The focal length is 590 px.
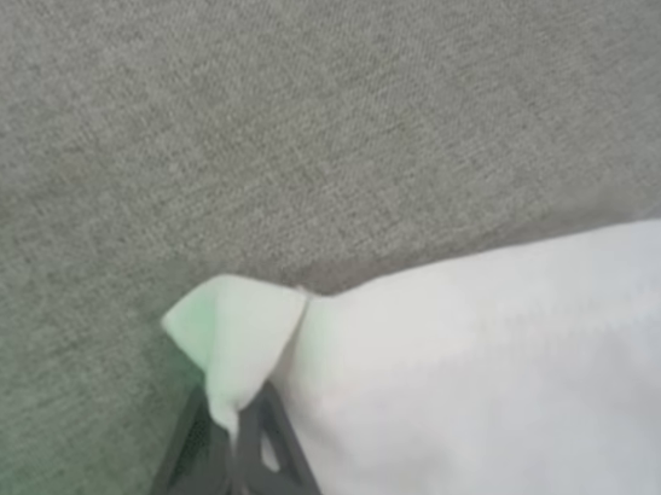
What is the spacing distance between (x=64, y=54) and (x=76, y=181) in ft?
0.081

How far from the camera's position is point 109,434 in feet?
0.290

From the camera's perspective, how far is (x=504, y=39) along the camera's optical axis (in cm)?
14.3

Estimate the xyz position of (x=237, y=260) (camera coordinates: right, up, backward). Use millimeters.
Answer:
(-17, -2, -107)

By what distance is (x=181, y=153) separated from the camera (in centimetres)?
10.8

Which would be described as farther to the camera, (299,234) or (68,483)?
(299,234)

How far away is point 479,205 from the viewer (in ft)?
0.424

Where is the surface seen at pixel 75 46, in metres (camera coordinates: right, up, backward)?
(-0.047, 0.038, -0.105)

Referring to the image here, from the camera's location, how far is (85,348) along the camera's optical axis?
0.302 feet

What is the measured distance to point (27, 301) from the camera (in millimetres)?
91

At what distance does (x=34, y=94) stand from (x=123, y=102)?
0.052 ft

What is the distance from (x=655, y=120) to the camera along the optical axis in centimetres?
15.1

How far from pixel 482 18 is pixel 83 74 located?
0.296ft

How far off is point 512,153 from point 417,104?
0.078 ft

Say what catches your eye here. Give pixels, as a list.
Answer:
- white sleeve (509, 384)

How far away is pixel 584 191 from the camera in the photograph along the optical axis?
0.457 feet
